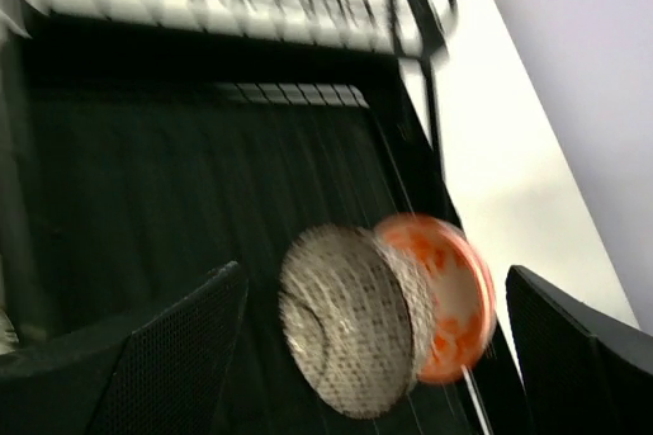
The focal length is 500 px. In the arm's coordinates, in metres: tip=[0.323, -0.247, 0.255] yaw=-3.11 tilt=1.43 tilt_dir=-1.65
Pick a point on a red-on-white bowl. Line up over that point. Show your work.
Red-on-white bowl: pixel (462, 284)
Spot straight below the gripper: (174, 381)
Error right in the picture ≈ 0.141 m
Error up in the picture ≈ 0.063 m
Picture right, in the arm's axes = (cos(yaw), sin(yaw)) = (cos(-3.11), sin(-3.11)) = (-1.000, -0.032)
Picture up, in the arm's axes = (-sin(yaw), cos(yaw)) = (0.032, -1.000)
Move = error right · picture right + error up · picture up = 0.141 · (-1.000, -0.032) + 0.063 · (0.032, -1.000) = (-0.139, -0.068) m
New position = tip + move = (0.323, -0.247) + (-0.139, -0.068) = (0.184, -0.315) m
Distance to move = √((-0.139)² + (-0.068)²) = 0.155 m
Lined up before the move (within 0.02 m)? 0.155 ≥ 0.02, so no
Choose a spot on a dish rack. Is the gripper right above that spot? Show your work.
Dish rack: pixel (202, 103)
Spot straight below the gripper: (174, 381)
Error right in the picture ≈ -0.027 m, after correcting for the viewing angle (in raw pixels, the point is right of the landing spot)
Error up in the picture ≈ 0.202 m
Picture right, in the arm's axes = (cos(yaw), sin(yaw)) = (cos(-3.11), sin(-3.11)) = (-1.000, -0.032)
Picture up, in the arm's axes = (-sin(yaw), cos(yaw)) = (0.032, -1.000)
Move = error right · picture right + error up · picture up = -0.027 · (-1.000, -0.032) + 0.202 · (0.032, -1.000) = (0.033, -0.201) m
New position = tip + move = (0.323, -0.247) + (0.033, -0.201) = (0.356, -0.448) m
Distance to move = √(0.033² + (-0.201)²) = 0.204 m
Lined up (within 0.02 m)? 0.204 ≥ 0.02, so no
